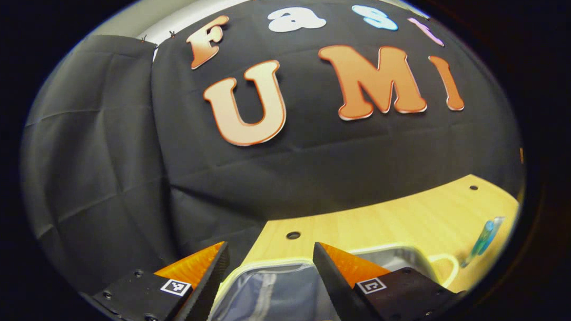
(1) Please tell me whether the surface at (238,217) or the surface at (314,101) is farther from the camera.
Solution: The surface at (238,217) lies farther out.
(2) Report the depth value at the surface at (218,188). Roughly is fine.
Solution: The depth is 68 centimetres.
(3) Find the depth of the surface at (200,179). Roughly is fine.
Solution: The camera is 68 centimetres from the surface at (200,179).
(4) How far back from the lens is the surface at (160,106)? Roughly is fine.
Solution: About 64 centimetres from the camera.
